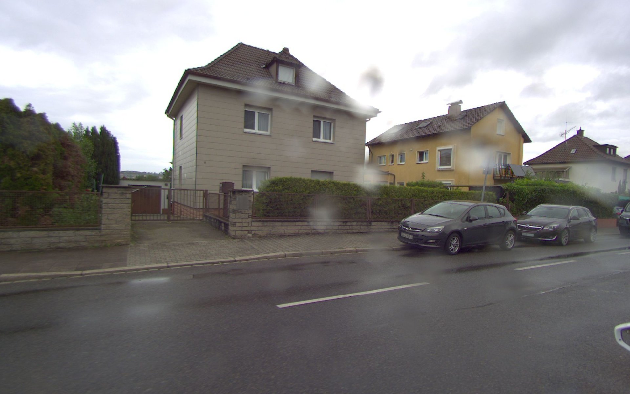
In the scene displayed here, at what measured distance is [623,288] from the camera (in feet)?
19.2

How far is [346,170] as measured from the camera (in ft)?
61.8

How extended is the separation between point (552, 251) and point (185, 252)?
426 inches

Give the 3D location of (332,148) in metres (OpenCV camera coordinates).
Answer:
(0.87, -2.77, 18.30)

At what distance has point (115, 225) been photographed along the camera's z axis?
810 cm

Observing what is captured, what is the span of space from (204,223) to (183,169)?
20.6 feet

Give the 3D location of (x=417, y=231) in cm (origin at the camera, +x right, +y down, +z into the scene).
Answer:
(291, 90, 934)

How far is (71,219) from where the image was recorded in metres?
8.00

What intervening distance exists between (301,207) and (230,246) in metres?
3.55

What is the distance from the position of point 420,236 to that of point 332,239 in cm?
264

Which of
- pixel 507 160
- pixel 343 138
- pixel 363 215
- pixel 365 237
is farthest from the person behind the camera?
pixel 507 160

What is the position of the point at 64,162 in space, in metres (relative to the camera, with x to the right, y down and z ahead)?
(-6.74, -0.95, 8.62)

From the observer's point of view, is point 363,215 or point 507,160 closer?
point 363,215

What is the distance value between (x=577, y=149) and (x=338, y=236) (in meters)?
42.8

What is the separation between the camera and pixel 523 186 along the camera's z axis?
17240mm

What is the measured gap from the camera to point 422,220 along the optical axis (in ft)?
30.8

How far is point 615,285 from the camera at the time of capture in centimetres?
605

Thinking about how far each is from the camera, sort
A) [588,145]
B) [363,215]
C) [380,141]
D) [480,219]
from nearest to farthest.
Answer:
[480,219] → [363,215] → [380,141] → [588,145]

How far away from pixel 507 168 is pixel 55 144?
31514 millimetres

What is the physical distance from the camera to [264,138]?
16.2m

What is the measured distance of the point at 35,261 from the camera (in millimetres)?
6298

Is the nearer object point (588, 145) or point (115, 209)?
point (115, 209)

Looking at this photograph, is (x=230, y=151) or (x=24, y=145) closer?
(x=24, y=145)
